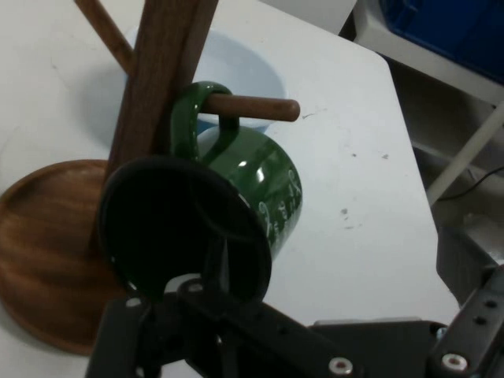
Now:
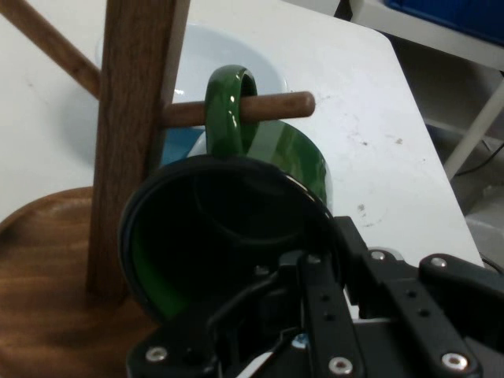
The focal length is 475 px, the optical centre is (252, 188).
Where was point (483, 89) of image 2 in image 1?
[473, 119]
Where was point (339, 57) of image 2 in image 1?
[339, 73]
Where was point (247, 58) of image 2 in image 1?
[255, 65]
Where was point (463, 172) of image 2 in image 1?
[446, 197]
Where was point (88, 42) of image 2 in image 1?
hidden
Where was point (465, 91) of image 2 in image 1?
[455, 121]
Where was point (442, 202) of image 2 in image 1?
[418, 215]
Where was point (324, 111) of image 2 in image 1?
[320, 121]
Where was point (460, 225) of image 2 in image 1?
[431, 237]
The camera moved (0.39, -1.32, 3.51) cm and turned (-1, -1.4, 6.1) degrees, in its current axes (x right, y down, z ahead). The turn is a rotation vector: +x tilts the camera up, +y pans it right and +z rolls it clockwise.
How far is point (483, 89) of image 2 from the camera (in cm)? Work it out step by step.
In image 1: (473, 119)
Lens distortion: small
Without the rotation = (473, 119) rotated by (1, 1.4, -6.1) degrees = (479, 86)
Shift in x = 479 - 483 = -4 px, too small to triangulate
Depth ≈ 154.3 cm
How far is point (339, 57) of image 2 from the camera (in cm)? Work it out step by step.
In image 1: (339, 73)
Lens distortion: small
Without the rotation = (339, 73) rotated by (1, 1.4, -6.1) degrees = (338, 54)
Shift in y = 54 - 57 = -3 px, too small to triangulate
Depth ≈ 62.9 cm
